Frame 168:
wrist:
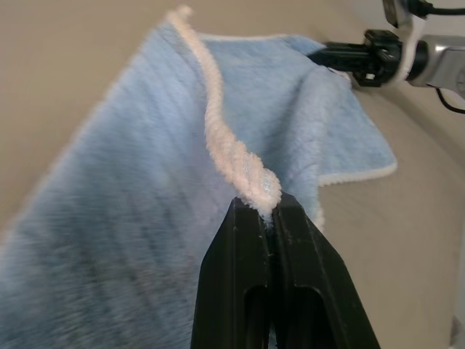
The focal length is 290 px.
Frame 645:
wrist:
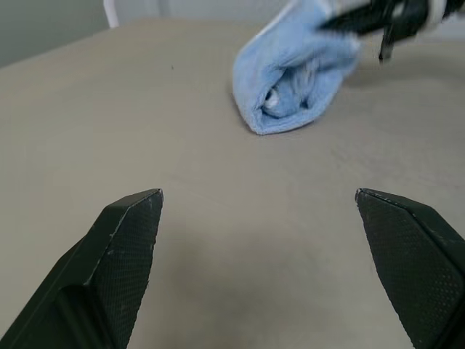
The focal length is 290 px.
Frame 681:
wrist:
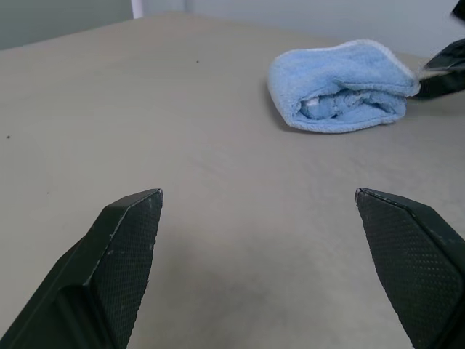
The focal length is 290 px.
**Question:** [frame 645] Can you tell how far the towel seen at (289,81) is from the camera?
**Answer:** About 11.6 inches.

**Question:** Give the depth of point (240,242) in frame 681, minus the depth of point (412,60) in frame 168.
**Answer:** -4.9 inches.

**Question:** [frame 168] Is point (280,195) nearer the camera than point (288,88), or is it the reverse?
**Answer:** Point (280,195).

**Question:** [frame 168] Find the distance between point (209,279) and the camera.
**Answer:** About 2.5 inches.

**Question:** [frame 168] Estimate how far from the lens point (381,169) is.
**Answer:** About 11.1 inches.

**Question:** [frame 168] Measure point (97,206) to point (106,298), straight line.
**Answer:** About 1.5 inches.

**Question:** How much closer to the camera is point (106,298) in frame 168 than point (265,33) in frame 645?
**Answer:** 7.8 inches.

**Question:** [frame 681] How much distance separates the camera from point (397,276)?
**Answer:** About 3.1 inches.

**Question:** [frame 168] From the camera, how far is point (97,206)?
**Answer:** About 4.9 inches.

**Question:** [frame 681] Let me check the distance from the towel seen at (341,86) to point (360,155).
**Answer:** About 2.9 inches.

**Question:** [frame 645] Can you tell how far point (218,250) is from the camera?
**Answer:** About 7.3 inches.

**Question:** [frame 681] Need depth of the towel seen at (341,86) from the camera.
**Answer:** About 11.4 inches.

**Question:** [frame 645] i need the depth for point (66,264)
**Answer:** About 2.4 inches.

